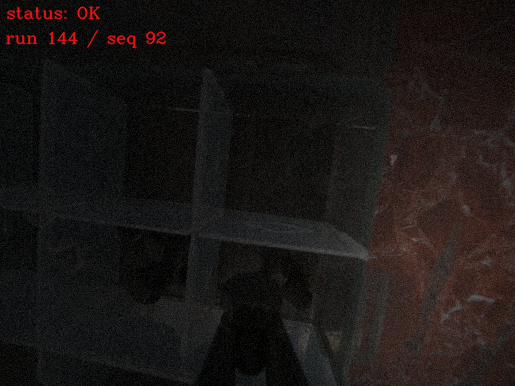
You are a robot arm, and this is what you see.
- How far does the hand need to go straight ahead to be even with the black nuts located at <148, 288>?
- 3.7 centimeters
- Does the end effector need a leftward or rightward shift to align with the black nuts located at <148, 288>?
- left
